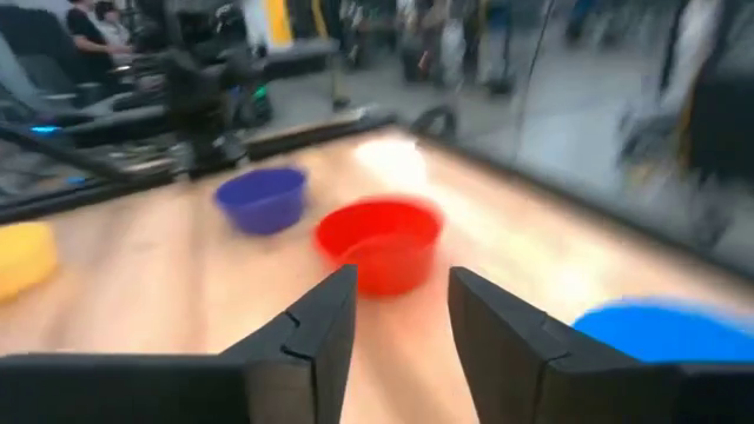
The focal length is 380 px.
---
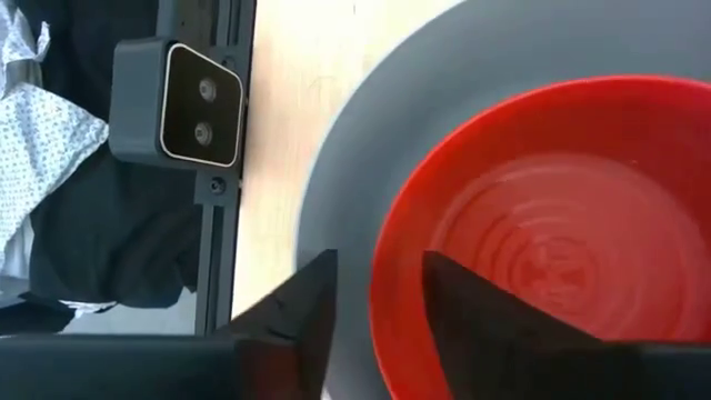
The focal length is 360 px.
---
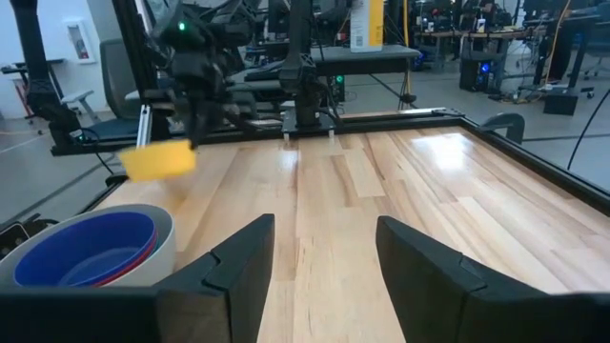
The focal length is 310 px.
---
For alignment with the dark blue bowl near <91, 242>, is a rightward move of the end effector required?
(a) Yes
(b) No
(b) No

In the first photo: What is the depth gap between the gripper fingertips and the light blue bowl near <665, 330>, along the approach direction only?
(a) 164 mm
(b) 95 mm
(b) 95 mm

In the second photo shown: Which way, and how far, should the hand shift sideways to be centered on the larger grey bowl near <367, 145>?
7 mm left

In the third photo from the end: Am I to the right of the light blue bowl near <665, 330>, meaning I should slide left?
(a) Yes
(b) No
(b) No

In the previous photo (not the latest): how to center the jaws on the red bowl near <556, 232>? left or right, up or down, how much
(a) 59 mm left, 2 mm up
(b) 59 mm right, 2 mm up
(b) 59 mm right, 2 mm up

